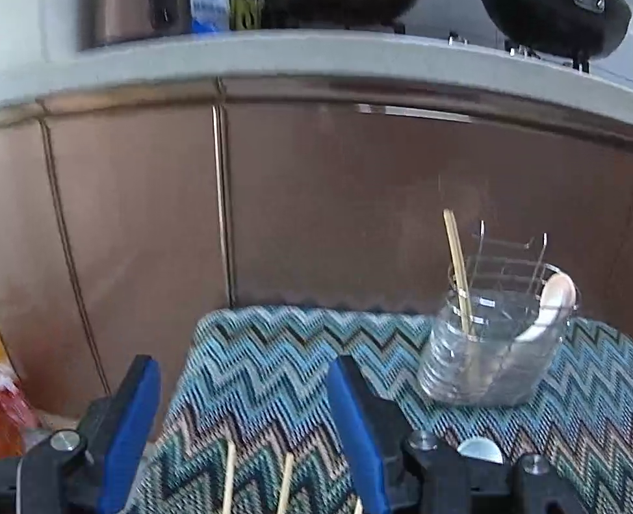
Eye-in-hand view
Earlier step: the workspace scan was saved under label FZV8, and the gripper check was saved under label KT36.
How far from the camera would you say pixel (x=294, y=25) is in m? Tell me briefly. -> That's 0.679m.
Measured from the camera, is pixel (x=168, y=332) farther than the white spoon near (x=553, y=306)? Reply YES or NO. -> YES
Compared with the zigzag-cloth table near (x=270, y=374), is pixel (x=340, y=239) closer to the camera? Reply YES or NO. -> NO
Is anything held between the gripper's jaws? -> No, it looks empty
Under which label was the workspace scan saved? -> The workspace scan was saved under label FZV8.
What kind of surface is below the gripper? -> It is a surface covered with a multicoloured zigzag-patterned cloth.
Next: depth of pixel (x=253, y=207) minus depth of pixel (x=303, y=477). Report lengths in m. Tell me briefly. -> 0.175m farther.
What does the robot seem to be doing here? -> Putting sticks and utensils into a holder
